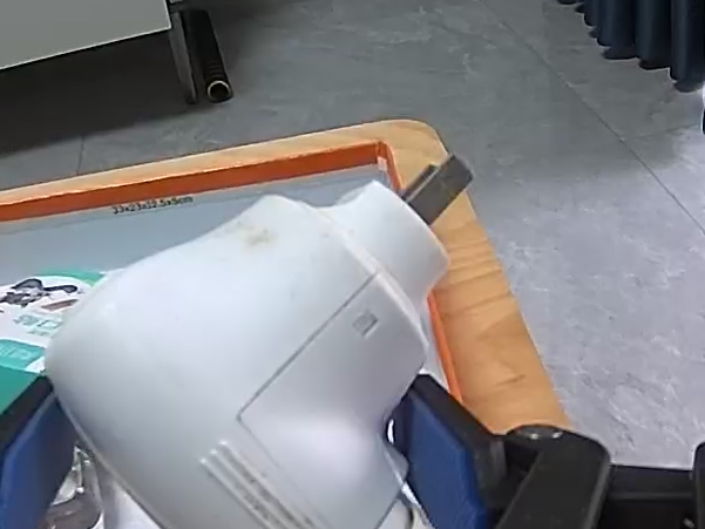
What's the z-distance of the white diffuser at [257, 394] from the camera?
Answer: About 11.5 centimeters.
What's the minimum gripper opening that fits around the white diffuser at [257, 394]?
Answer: About 6.1 centimeters.
